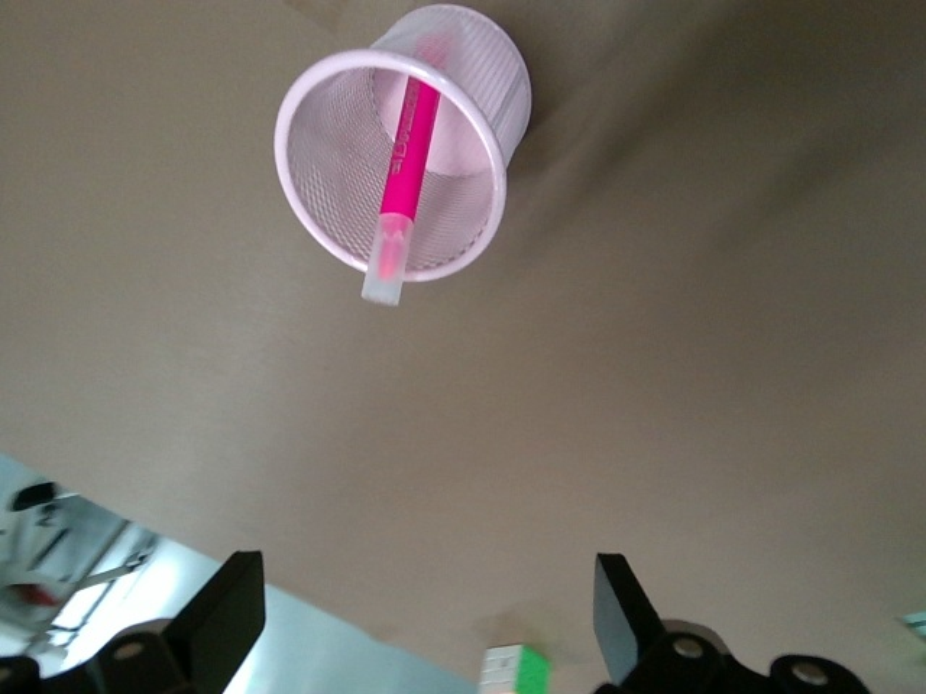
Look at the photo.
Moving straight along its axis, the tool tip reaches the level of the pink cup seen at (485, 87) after 4.6 cm.
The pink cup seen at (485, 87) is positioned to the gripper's right.
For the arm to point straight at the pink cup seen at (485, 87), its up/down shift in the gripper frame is 15.3 cm up.
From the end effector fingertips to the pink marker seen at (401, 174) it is 13.8 cm.
